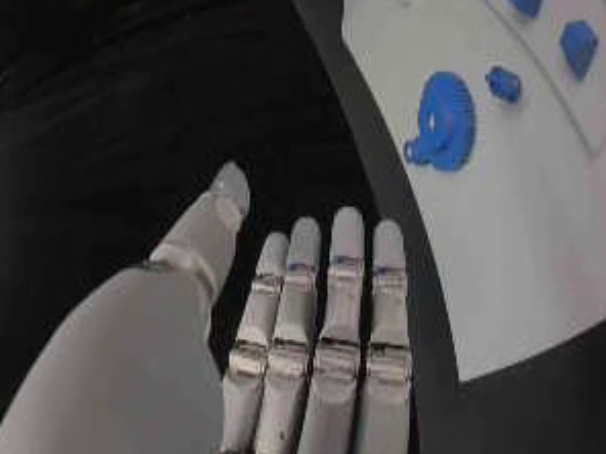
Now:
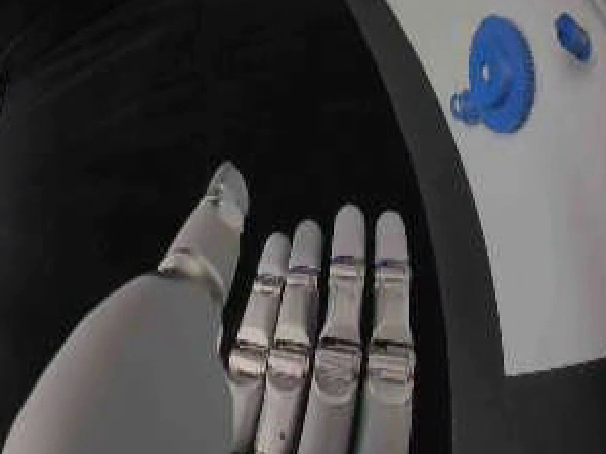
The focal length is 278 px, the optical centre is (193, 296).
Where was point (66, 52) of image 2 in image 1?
[55, 87]
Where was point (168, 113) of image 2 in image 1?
[152, 153]
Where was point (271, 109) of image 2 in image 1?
[249, 152]
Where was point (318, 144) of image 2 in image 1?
[292, 185]
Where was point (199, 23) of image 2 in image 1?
[184, 68]
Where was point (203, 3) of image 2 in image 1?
[188, 48]
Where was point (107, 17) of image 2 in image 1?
[96, 56]
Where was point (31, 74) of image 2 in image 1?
[20, 106]
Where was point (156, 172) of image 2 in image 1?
[139, 210]
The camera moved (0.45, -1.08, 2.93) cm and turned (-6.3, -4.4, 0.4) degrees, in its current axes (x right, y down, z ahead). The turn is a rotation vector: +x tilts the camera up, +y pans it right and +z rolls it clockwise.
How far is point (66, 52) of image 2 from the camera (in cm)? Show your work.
Same point in image 1: (55, 87)
Lens distortion: too large to triangulate
Estimated depth ~ 108.3 cm
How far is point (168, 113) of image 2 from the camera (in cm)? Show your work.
Same point in image 1: (152, 153)
Lens distortion: too large to triangulate
Estimated depth ~ 75.8 cm
